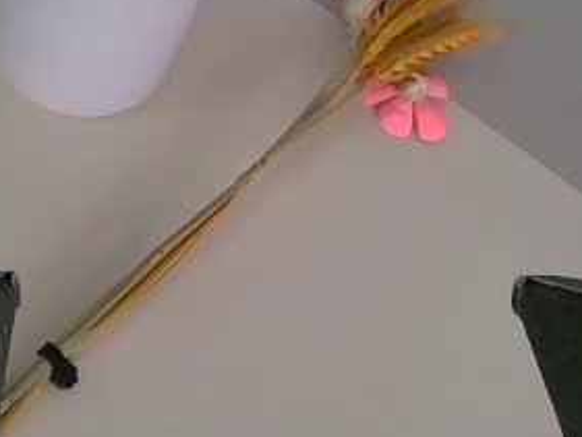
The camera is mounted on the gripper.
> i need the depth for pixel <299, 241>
About 34.8 cm.
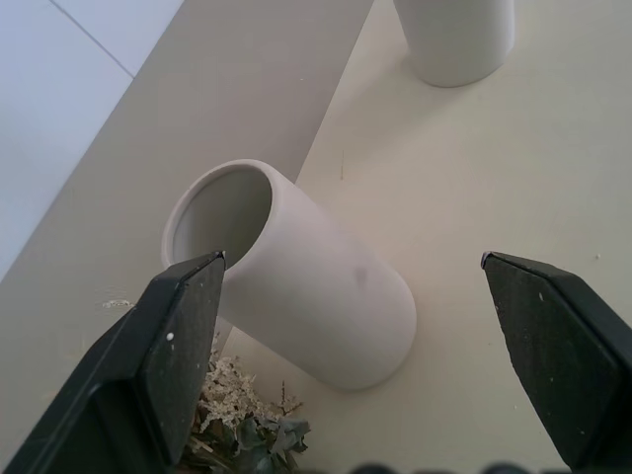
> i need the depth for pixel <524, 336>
About 8.5 cm.
